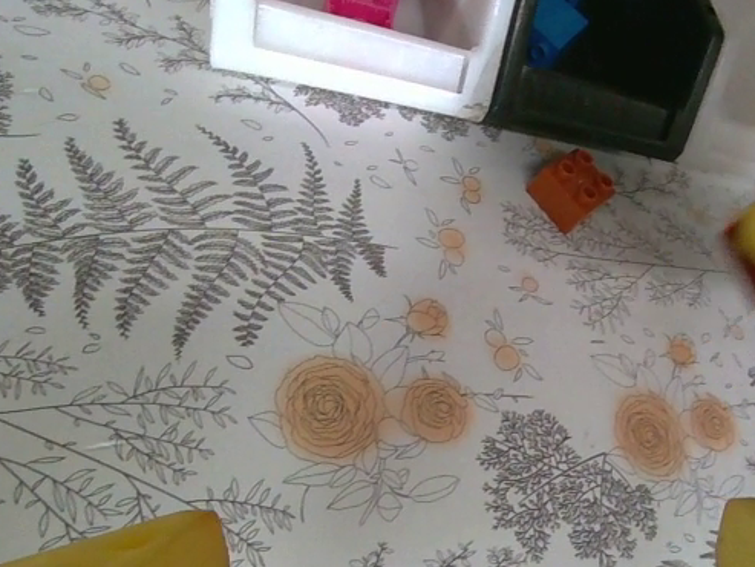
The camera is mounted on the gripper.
Suppose the image is mirrored so that its top and bottom trade places. Is the loose orange brick at (575, 190) then on the left or right side?
right
If the picture stays fixed, which way must the frame move to put the loose orange brick at (575, 190) in the centre, right or left?
right
